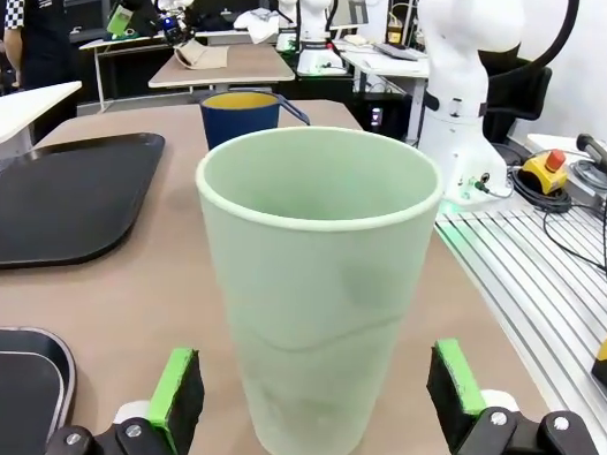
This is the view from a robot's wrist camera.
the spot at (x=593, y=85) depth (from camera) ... 2.181 metres
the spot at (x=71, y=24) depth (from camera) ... 3.691 metres
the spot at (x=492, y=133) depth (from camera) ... 2.698 metres
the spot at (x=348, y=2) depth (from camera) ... 2.372 metres
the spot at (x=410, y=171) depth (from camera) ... 0.161 metres
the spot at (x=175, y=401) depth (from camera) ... 0.106 metres
